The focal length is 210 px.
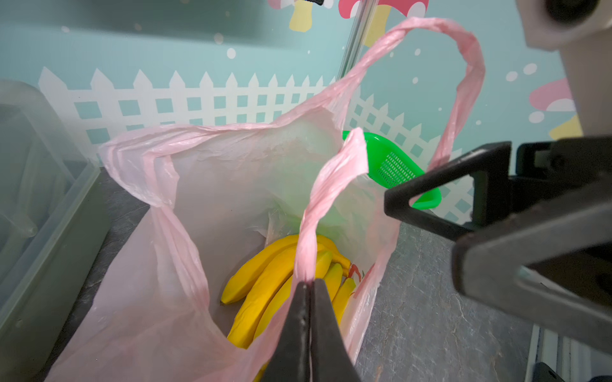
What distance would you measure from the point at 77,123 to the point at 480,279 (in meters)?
0.600

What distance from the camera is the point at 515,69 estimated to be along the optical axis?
44.7cm

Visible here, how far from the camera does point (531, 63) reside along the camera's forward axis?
0.428 meters

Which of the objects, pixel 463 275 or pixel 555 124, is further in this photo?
pixel 555 124

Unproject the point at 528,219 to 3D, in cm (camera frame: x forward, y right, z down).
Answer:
(6.2, 6.3, 0.9)

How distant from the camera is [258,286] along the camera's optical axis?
0.270 metres

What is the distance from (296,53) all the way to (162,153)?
56.4 centimetres

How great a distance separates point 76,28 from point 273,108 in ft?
1.362

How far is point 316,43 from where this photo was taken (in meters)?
0.624

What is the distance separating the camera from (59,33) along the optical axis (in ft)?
1.068

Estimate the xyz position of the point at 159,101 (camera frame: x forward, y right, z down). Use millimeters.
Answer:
(459, -321, -168)

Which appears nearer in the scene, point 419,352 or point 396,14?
point 419,352

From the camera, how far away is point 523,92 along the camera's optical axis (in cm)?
44.6

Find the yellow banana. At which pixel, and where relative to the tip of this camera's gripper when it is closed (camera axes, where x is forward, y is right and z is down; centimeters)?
(265, 284), offset (17.4, -5.5, 6.7)

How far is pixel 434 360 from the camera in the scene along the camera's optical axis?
1.069ft

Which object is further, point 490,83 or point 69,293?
point 490,83

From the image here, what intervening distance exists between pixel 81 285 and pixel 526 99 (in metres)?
0.817

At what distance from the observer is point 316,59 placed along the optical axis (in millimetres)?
656
